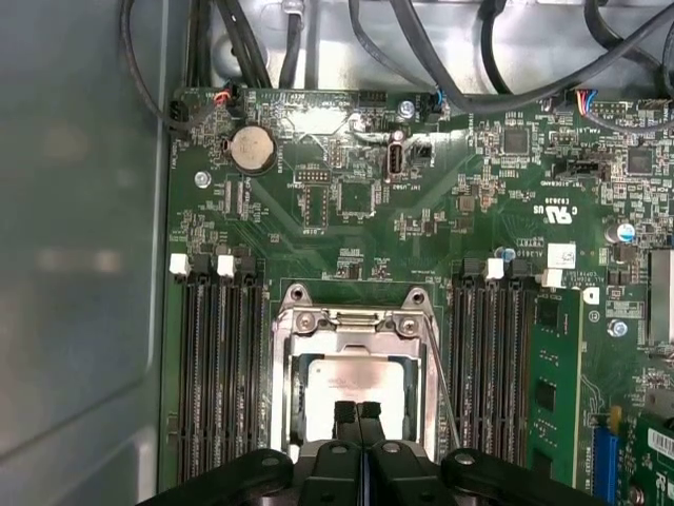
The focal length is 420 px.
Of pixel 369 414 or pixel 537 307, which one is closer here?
pixel 369 414

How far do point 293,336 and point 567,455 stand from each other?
119mm

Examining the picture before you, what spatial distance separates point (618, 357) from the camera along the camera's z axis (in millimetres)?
191

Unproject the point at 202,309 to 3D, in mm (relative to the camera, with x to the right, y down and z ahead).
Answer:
(-61, 24, 193)

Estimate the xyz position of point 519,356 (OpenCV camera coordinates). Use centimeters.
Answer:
(8.3, 4.5, 18.7)

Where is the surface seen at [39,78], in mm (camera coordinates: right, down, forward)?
(-82, -50, 115)

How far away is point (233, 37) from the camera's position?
0.206 metres

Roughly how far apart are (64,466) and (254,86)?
0.174 metres

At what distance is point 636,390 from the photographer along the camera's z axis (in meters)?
0.190

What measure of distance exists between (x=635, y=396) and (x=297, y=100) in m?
0.208

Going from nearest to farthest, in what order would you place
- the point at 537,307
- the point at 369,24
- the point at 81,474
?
1. the point at 81,474
2. the point at 537,307
3. the point at 369,24

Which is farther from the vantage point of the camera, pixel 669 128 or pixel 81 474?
pixel 669 128

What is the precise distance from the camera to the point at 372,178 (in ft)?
0.639

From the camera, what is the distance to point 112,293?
0.156 m

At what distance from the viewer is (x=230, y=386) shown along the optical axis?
0.631 feet

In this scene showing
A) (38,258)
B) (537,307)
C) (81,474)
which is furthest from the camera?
(537,307)

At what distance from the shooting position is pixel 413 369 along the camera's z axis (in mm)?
189

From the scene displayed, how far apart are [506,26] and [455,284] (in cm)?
13.3

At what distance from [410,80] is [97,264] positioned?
163mm

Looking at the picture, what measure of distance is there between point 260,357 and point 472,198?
0.122 metres

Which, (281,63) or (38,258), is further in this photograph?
(281,63)

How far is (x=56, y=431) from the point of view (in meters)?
0.127

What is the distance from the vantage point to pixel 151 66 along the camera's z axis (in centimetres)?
18.0
